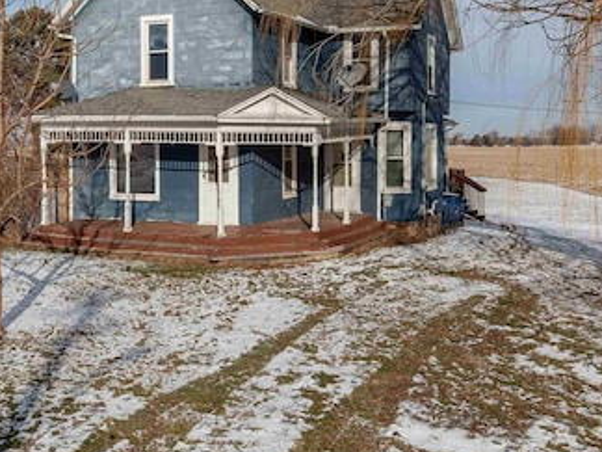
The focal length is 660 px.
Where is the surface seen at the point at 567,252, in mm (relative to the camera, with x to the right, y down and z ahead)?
(6589, 613, 16976)

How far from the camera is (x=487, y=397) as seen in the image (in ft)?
23.3

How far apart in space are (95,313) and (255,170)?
6858mm

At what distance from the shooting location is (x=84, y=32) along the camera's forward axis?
56.3 ft

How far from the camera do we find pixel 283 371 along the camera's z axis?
759 cm

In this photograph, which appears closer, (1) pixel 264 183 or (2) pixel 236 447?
(2) pixel 236 447

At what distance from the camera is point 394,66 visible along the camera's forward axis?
17940 mm

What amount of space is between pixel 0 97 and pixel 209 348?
13.0 feet

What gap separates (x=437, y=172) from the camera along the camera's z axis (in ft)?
66.2

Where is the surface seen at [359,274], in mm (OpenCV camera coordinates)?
(1087, 895, 12711)

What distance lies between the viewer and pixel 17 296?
1051 centimetres

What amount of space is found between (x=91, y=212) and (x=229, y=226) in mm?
4060

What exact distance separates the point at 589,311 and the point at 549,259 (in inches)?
193

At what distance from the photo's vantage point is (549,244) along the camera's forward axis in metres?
18.0

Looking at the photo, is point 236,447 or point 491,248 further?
point 491,248

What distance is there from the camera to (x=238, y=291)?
11.2 m

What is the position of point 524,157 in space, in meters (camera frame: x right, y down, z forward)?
(1.79, -0.56, 5.43)

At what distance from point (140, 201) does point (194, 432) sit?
1129 centimetres

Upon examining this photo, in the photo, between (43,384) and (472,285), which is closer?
(43,384)

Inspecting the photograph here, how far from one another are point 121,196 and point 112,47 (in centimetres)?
395

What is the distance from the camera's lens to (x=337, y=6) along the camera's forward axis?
1471cm

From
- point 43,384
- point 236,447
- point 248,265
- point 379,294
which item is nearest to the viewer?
point 236,447

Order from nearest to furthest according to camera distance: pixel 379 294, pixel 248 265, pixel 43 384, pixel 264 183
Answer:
pixel 43 384
pixel 379 294
pixel 248 265
pixel 264 183
